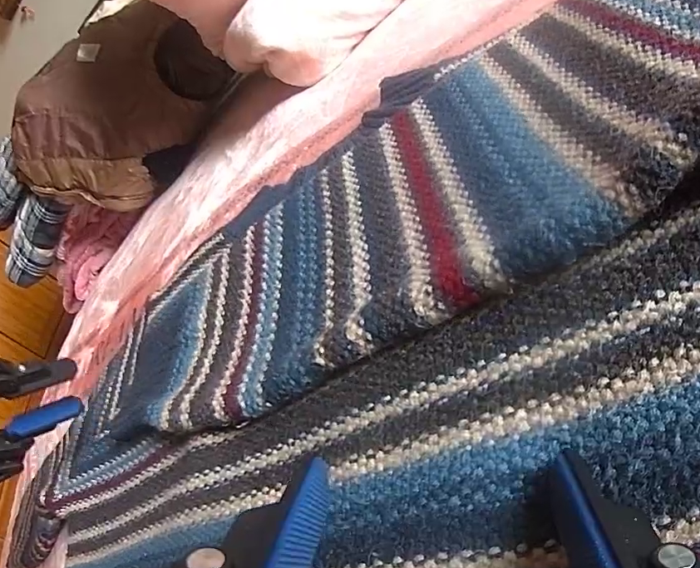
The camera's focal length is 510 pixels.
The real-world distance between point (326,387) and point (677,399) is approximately 5.0 inches.
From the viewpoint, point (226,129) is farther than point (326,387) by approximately 20.9 inches.
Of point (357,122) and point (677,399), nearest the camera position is point (677,399).
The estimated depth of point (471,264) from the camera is 5.8 inches.
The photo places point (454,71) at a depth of 9.6 inches.
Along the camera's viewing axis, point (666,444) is 3.6 inches out.
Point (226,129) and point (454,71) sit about 21.5 inches from each other.
